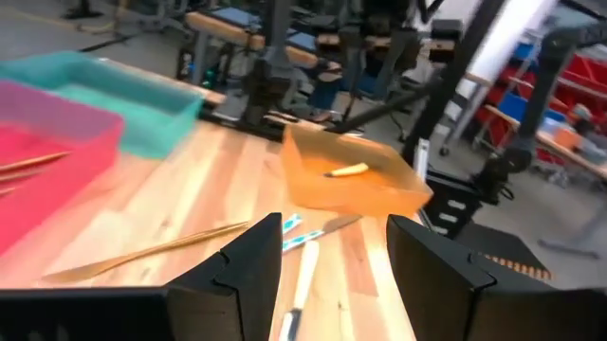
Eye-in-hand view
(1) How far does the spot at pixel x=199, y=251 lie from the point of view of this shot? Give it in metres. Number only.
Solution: 0.36
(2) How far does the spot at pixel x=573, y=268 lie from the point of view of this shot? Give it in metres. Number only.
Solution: 2.57
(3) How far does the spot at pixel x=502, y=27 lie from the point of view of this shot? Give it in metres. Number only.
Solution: 3.72
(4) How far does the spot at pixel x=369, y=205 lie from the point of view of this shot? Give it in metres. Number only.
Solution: 0.53
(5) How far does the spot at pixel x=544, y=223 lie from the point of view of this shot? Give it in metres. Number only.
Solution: 3.20
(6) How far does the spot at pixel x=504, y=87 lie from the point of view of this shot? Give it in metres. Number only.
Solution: 4.35
